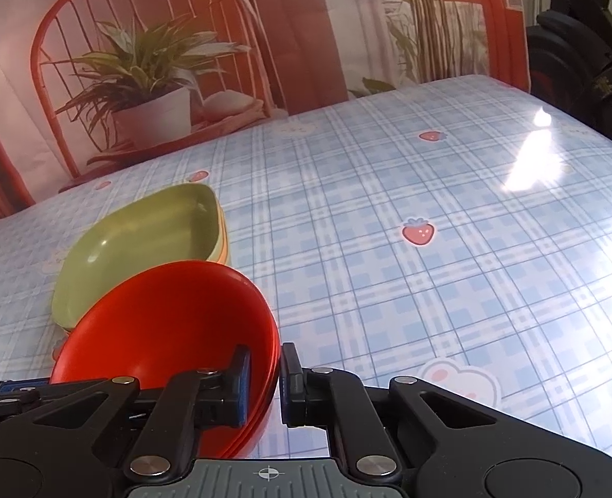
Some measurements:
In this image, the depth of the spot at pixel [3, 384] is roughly 14 cm.
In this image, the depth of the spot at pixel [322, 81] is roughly 63 cm.
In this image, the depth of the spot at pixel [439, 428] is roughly 7 cm.
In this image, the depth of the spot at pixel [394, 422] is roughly 8 cm.
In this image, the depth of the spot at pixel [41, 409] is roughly 6 cm.
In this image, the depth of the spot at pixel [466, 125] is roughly 40 cm.
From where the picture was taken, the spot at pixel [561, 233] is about 25 cm away.
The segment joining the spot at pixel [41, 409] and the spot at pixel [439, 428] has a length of 8 cm.
